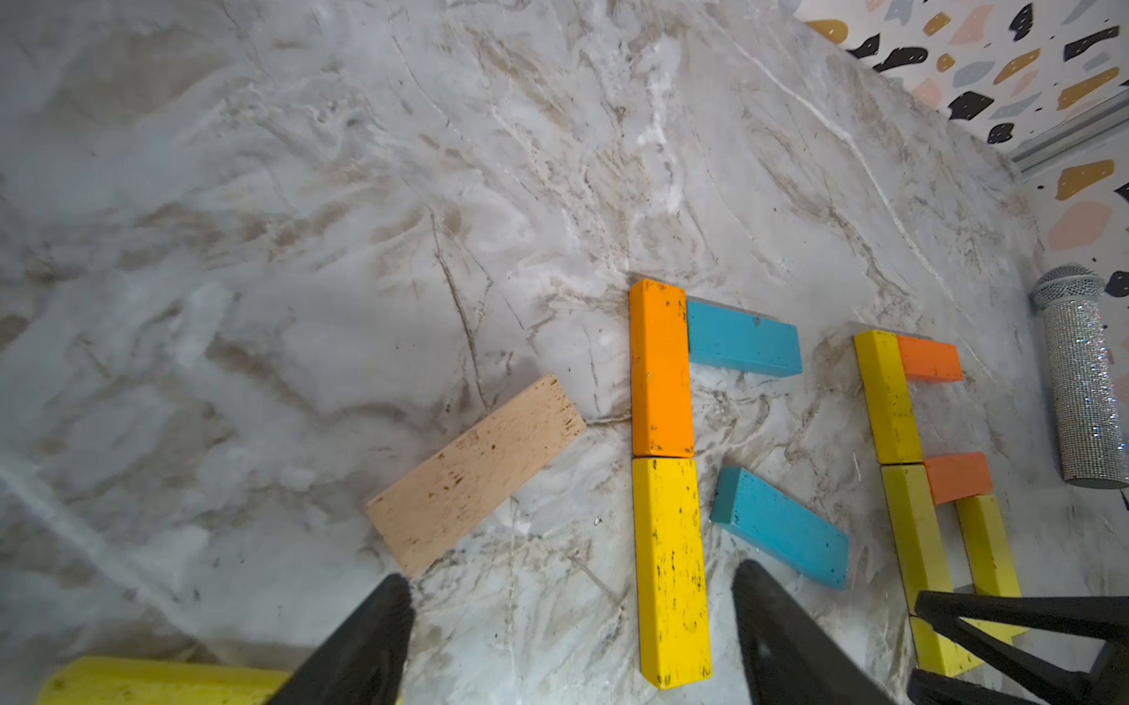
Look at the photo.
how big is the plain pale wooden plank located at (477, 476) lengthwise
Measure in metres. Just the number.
0.088
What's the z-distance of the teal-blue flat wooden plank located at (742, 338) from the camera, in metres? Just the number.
0.232
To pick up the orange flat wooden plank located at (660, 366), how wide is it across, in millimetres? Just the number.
31
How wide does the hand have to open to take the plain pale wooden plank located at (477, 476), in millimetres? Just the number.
30
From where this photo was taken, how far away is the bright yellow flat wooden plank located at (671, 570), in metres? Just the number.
0.180
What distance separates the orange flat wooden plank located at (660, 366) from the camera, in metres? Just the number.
0.204
